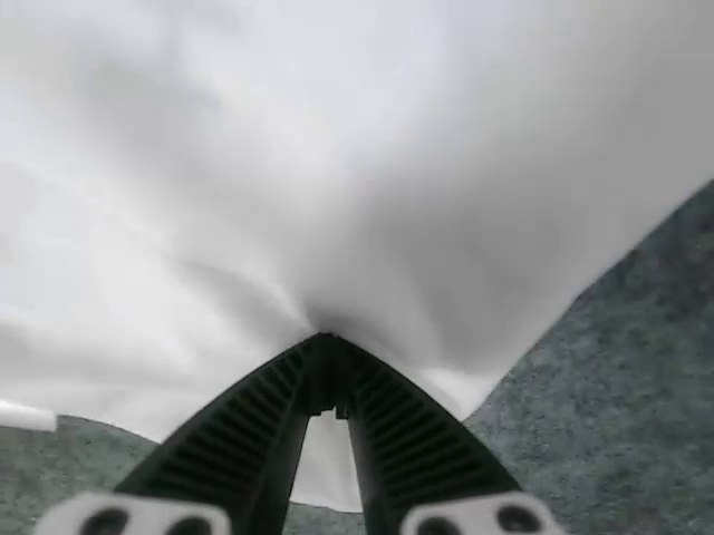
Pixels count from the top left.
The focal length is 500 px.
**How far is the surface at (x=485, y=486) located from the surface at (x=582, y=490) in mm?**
114

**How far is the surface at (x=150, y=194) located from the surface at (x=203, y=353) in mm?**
50

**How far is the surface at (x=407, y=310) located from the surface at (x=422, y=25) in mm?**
67

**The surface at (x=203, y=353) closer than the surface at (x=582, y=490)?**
yes

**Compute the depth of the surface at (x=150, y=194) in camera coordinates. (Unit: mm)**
113

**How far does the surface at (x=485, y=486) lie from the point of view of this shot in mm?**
84

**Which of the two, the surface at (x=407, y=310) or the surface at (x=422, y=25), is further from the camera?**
surface at (x=407, y=310)

